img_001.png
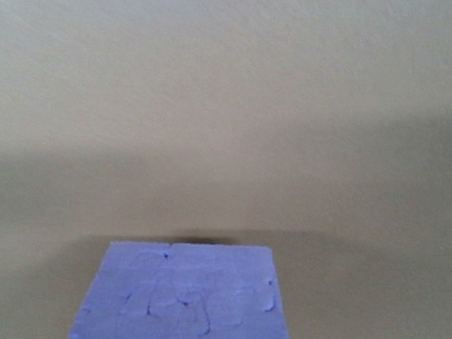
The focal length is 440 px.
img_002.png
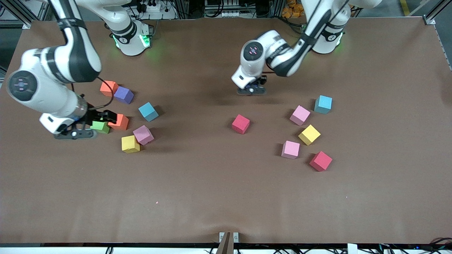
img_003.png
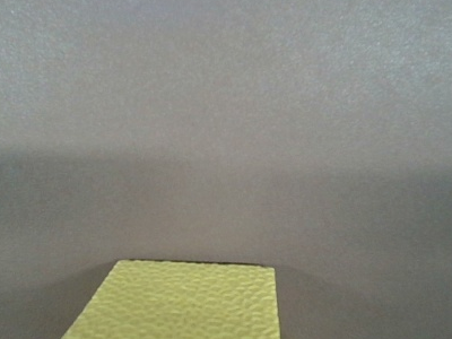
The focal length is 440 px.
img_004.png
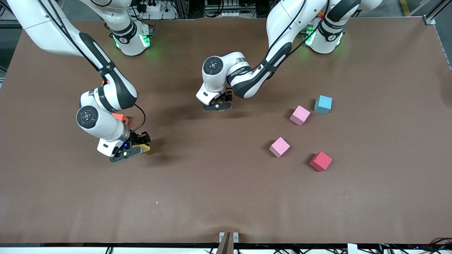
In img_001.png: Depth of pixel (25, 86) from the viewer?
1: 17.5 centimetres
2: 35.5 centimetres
1
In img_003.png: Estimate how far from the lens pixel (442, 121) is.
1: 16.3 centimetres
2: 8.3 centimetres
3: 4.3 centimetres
1
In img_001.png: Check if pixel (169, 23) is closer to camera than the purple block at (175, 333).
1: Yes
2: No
2
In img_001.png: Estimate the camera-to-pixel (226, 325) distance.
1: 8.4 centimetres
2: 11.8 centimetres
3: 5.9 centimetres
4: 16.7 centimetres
2
